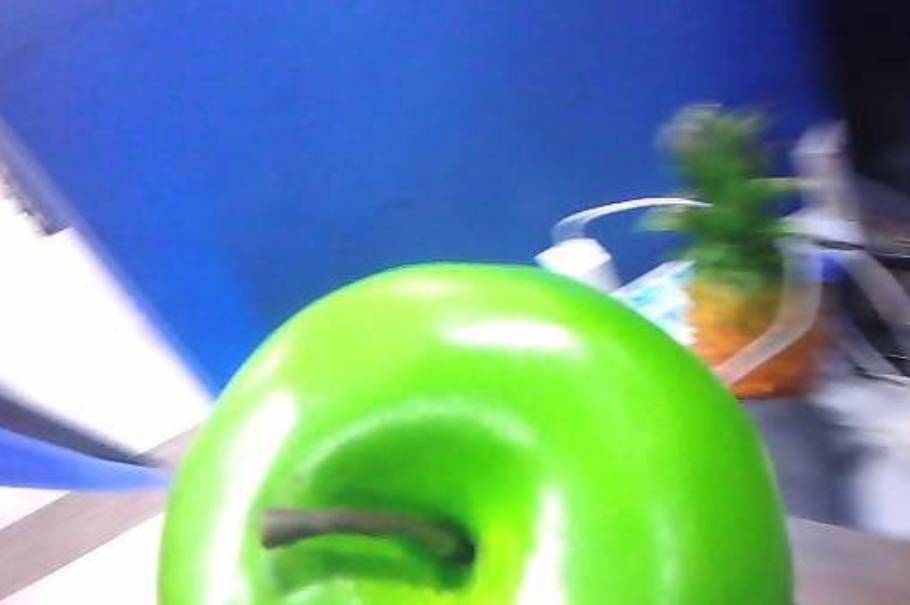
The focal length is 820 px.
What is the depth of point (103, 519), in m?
0.77
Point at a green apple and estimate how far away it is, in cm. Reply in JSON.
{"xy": [482, 501], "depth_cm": 8.8}
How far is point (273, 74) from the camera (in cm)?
56.7
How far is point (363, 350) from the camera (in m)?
0.09
